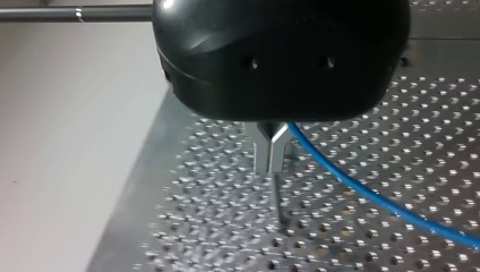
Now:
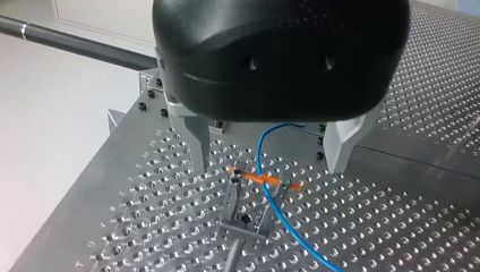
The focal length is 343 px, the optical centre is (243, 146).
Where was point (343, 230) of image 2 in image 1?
[406, 135]
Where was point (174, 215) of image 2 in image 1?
[232, 153]
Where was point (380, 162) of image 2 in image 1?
[449, 51]
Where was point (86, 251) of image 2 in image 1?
[164, 195]
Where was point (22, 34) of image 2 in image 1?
[78, 18]
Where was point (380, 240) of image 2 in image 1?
[451, 138]
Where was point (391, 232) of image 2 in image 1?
[463, 127]
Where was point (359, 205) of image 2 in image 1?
[424, 105]
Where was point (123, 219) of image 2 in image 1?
[189, 164]
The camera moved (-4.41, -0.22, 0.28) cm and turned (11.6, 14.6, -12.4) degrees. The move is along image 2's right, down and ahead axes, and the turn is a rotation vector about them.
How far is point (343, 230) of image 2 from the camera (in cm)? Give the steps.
Same point in image 1: (406, 135)
Lens distortion: small
Corrected for the turn = (406, 135) rotated by (-11.6, -14.6, 12.4) degrees = (303, 227)
Disparity in x = 303 − 343 = -40 px
Pixels from centre = 303 − 243 = 60 px
Depth = (focal length × move right − pixels from centre × move ahead) ÷ disparity = (343 × (-4.41) − 60 × 0.28) ÷ (-40) = (-1512.63 − 16.8) ÷ (-40) = -1529.43 ÷ (-40) = 38.2 cm
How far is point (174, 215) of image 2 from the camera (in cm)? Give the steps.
Same point in image 1: (232, 153)
Lens distortion: small
Corrected for the turn = (232, 153) rotated by (-11.6, -14.6, 12.4) degrees = (132, 213)
Disparity in x = 132 − 174 = -42 px
Pixels from centre = 132 − 243 = -111 px
Depth = (focal length × move right − pixels from centre × move ahead) ÷ disparity = (343 × (-4.41) − (-111) × 0.28) ÷ (-42) = (-1512.63 − (-31.08)) ÷ (-42) = -1481.55 ÷ (-42) = 35.3 cm
